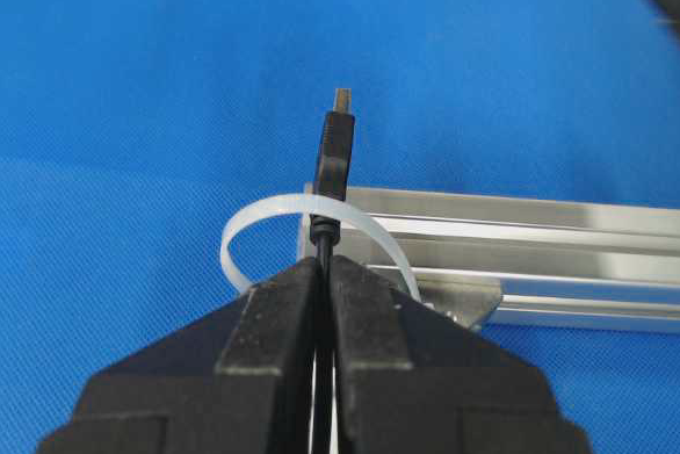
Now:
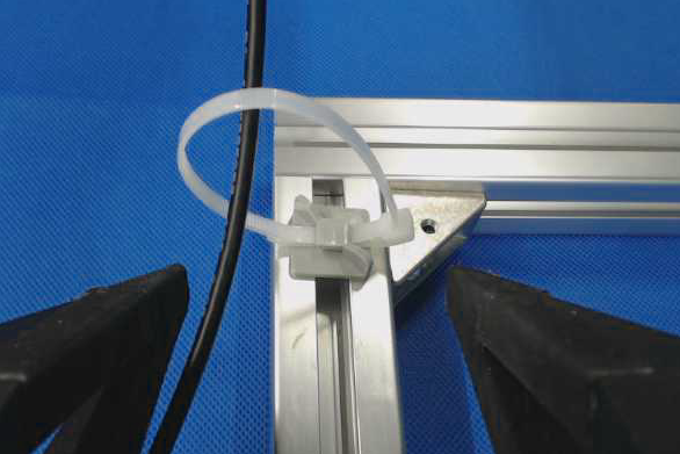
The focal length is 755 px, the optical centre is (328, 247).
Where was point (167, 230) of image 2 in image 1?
[196, 303]
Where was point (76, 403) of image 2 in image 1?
on the gripper
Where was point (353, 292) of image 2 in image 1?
hidden
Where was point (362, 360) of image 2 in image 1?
hidden
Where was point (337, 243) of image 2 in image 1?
hidden
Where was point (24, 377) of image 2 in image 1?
on the gripper
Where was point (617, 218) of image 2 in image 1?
[626, 316]
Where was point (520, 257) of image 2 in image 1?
[531, 347]
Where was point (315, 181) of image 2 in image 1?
hidden
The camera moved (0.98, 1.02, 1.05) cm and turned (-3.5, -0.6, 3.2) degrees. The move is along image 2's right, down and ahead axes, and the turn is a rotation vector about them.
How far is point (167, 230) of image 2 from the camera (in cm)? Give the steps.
Match in image 1: (196, 303)
Lens distortion: small
Without the rotation = (196, 303) rotated by (3.5, 0.6, -3.2) degrees = (207, 264)
Shift in x = 207 - 167 = 40 px
Pixels from centre = 207 - 328 = -121 px
Depth = (focal length * move right - pixels from centre * move ahead) / shift = (755 * 0.98 - (-121) * 1.05) / 40 = (739.9 - (-127.05)) / 40 = 866.95 / 40 = 21.7 cm
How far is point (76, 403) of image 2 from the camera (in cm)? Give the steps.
Match in image 1: it moves with the camera, so can't triangulate
Depth: about 9.9 cm
